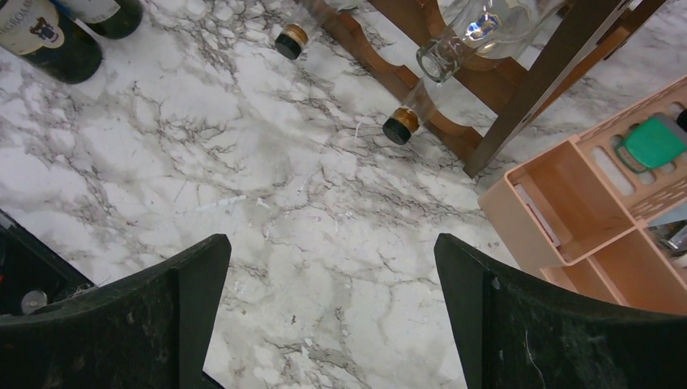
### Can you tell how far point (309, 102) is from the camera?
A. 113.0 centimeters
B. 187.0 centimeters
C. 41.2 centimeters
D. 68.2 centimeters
C

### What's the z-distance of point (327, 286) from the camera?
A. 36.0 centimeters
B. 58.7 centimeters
A

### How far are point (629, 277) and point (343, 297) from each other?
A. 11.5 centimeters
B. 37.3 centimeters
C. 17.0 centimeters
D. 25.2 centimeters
D

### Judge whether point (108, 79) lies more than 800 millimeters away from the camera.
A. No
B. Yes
A

